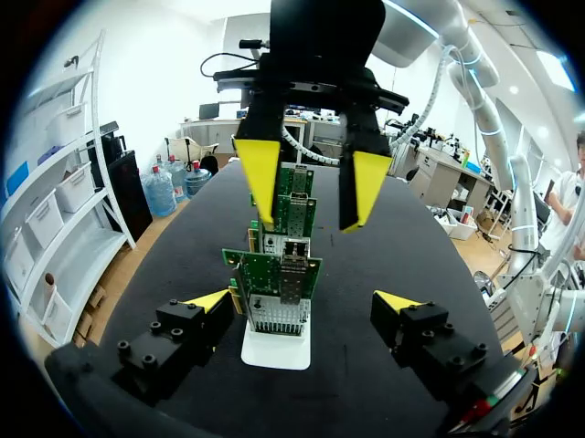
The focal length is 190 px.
[request] camera to the surface at (405, 248) distance pls
[cm] Tell me briefly.
[reply] Roughly 36.6 centimetres from the viewpoint.
[request] How far is the surface at (427, 249) from where the picture was taken, in cm? Tell me briefly.
[reply] Close to 36.7 centimetres.
[request] How far away does the surface at (453, 133) sit from the point where this was shot, in cm? Tell me briefly.
[reply] Depth: 221.5 centimetres.
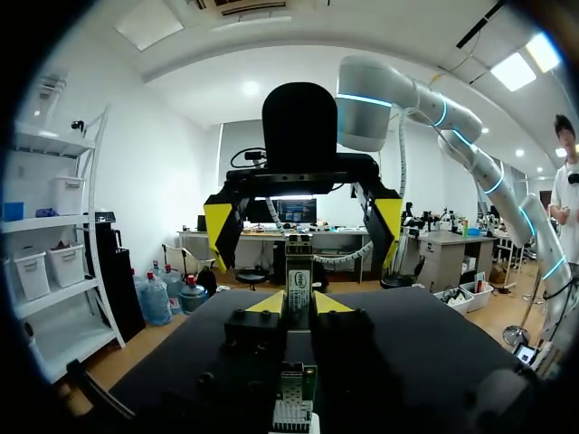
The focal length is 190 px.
[request] camera to the surface at (251, 92) distance pls
[cm] Tell me briefly.
[reply] Roughly 200.0 centimetres from the viewpoint.
[request] How far is the surface at (212, 236) from where the picture was taken, in cm? Tell me briefly.
[reply] Close to 10.0 centimetres.
[request] How far away does the surface at (336, 115) sit from the point where this was shot, in cm? Tell me briefly.
[reply] Depth: 15.0 centimetres.
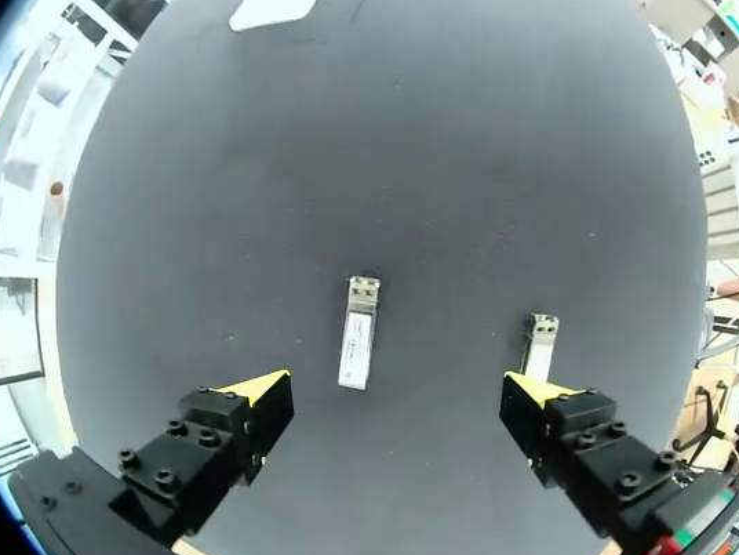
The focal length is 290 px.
[request] camera to the surface at (473, 450) distance pls
[cm] Tell me briefly.
[reply] Roughly 13.3 centimetres from the viewpoint.
[request] How far is the surface at (248, 247) from where the picture was taken, in cm? Tell me briefly.
[reply] Close to 15.6 centimetres.
[request] How far away does the surface at (549, 250) sit from the point where this was shot, in cm? Tell me briefly.
[reply] Depth: 13.4 centimetres.
